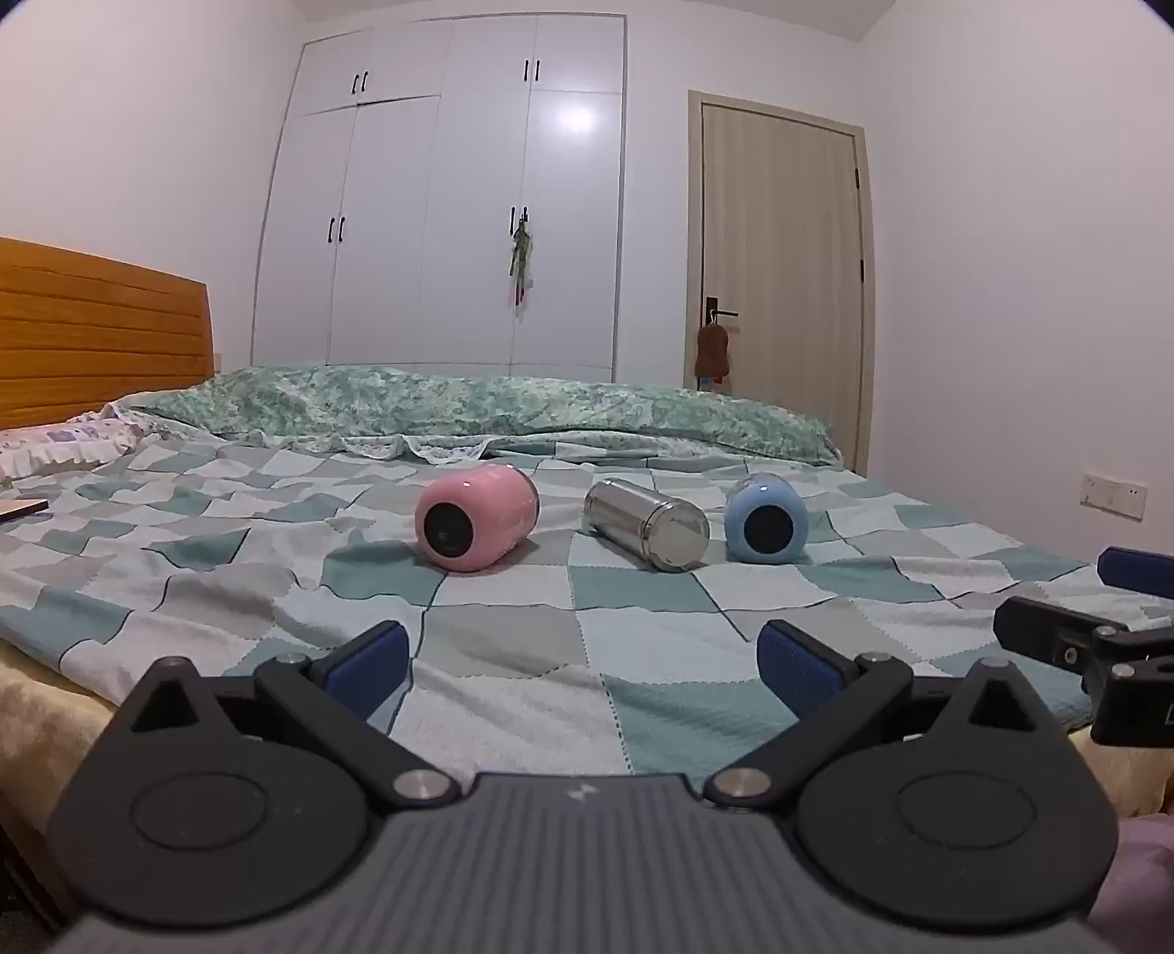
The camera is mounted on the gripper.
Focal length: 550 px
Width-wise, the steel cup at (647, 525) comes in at 5.9 cm.
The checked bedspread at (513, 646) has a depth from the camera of 29.1 cm.
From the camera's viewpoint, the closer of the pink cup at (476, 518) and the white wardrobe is the pink cup.
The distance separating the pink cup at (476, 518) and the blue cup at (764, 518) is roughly 24.7 cm.
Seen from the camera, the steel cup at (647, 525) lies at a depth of 45.7 cm.
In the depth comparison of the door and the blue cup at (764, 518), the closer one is the blue cup.
